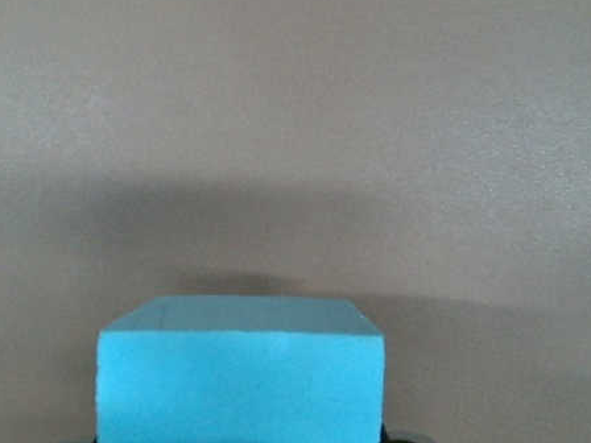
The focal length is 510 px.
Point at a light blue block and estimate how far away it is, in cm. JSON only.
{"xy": [242, 402], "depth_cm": 10.8}
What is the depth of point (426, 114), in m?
0.21
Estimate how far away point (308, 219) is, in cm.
22.1
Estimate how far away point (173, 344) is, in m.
0.11
